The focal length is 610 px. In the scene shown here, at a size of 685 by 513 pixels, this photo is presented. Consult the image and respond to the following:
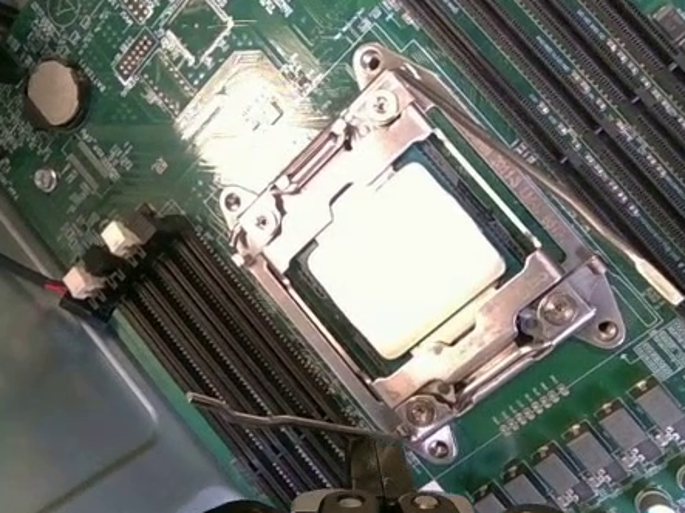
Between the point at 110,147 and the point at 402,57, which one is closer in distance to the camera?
the point at 402,57

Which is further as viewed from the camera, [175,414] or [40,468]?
[175,414]

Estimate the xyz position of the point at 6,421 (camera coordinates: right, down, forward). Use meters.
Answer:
(-0.085, 0.042, 0.149)

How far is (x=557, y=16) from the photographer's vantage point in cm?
15.2

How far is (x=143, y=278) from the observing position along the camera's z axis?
189 mm

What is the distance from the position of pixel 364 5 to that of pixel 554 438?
127 mm

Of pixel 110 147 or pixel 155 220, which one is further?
pixel 110 147

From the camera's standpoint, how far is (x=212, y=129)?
18.4 centimetres

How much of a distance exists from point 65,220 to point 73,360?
5.0cm

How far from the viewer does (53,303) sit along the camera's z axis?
192 millimetres

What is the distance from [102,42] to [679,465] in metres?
0.205

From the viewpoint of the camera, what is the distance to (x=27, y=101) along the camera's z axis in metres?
0.196

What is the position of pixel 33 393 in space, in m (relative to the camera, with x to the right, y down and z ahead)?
(-0.085, 0.037, 0.161)

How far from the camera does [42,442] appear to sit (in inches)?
5.98

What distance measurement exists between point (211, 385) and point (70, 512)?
0.057m

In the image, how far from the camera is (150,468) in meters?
0.174

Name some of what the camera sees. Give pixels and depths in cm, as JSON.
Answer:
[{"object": "cpu", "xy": [407, 260], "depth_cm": 16.2}]

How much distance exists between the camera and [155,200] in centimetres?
19.1
